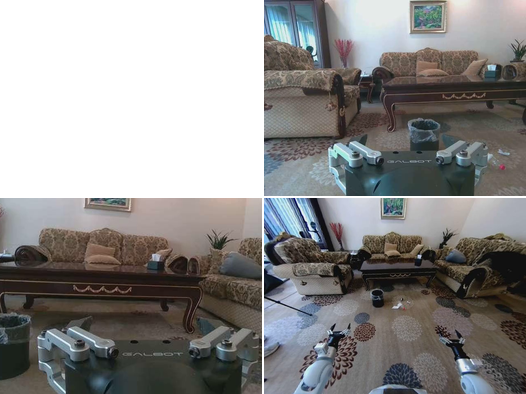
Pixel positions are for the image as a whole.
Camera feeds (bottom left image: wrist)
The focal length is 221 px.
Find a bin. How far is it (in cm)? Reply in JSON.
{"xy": [5, 345], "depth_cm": 107.0}
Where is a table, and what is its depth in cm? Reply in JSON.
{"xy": [92, 279], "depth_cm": 170.9}
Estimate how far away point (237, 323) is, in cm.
201.9
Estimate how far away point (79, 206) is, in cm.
368.8
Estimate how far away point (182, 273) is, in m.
1.984
